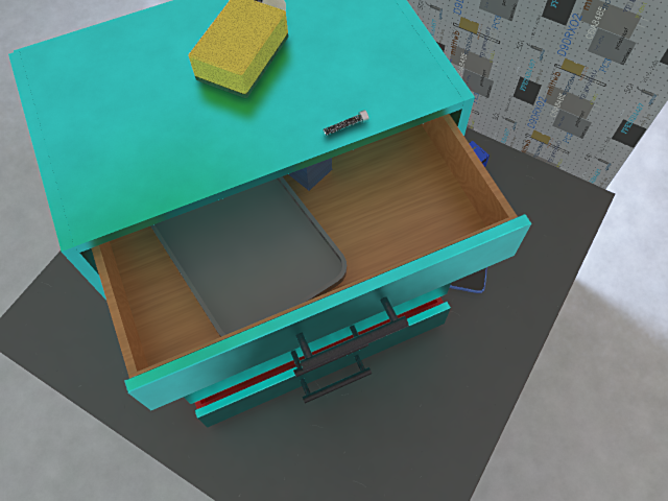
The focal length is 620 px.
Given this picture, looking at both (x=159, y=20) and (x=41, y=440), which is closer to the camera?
(x=159, y=20)

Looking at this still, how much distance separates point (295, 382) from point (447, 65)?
51.4 cm

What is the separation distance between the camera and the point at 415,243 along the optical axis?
0.679 meters

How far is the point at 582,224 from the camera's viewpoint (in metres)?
1.105

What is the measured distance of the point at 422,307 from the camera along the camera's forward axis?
3.360 feet

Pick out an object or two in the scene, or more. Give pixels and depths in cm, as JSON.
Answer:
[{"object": "bolt", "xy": [348, 122], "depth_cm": 63.7}, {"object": "tray", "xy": [252, 255], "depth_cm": 67.3}, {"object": "sponge", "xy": [239, 46], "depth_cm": 64.8}]

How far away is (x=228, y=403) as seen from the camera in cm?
88.8

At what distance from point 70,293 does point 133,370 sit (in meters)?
0.574

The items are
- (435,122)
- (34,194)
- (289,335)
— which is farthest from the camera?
(34,194)

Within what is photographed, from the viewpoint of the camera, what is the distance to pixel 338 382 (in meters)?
0.930

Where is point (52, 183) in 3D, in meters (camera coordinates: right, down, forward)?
(-0.283, -0.068, 0.621)

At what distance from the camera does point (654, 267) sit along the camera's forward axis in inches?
74.25

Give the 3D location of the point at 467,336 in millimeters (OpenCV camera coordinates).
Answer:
(219, 142, 1016)

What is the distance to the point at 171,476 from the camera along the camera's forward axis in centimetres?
164.2

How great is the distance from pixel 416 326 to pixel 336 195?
331mm

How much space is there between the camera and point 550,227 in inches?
43.50

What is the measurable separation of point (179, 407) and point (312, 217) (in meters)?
0.463

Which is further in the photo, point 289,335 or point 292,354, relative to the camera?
point 292,354
